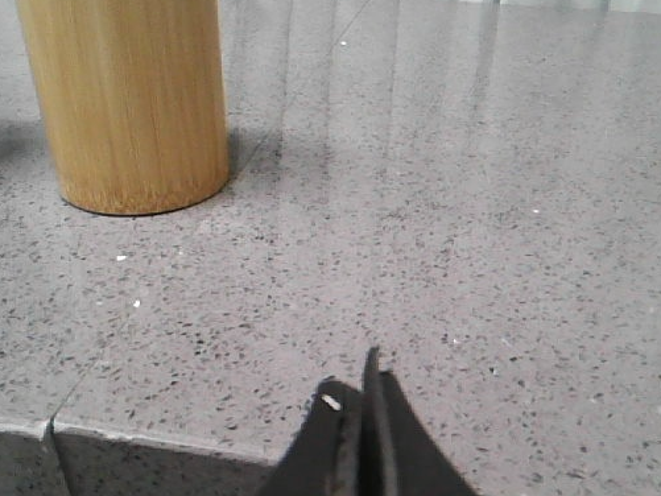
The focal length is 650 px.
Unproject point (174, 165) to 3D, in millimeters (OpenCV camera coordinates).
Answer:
(-68, -36, 288)

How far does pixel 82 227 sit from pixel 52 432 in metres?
0.12

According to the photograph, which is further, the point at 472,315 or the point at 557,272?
the point at 557,272

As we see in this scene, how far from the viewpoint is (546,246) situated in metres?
0.28

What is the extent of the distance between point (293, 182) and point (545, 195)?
0.12 metres

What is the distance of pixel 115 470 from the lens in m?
0.19

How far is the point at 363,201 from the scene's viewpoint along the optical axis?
31.0cm

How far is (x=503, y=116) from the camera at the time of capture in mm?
411

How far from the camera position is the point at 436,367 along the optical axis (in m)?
0.21

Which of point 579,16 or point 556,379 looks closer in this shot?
point 556,379

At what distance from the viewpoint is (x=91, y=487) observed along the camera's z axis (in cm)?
19.7

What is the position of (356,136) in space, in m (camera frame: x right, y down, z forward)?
(0.015, -0.065, 0.379)

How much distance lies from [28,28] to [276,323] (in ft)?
0.51

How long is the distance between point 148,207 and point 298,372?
0.405 feet

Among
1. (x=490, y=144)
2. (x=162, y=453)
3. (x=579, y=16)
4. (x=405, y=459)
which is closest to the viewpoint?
(x=405, y=459)

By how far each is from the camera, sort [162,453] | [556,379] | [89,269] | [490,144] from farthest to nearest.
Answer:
1. [490,144]
2. [89,269]
3. [556,379]
4. [162,453]

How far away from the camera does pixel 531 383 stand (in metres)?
0.21

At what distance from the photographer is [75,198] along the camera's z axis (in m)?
0.29

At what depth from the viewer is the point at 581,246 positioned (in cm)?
27.8

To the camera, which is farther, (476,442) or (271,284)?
(271,284)

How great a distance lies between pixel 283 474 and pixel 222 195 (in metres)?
0.24

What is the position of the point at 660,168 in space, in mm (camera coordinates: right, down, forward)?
(177, -43, 347)

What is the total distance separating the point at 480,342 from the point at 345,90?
268mm
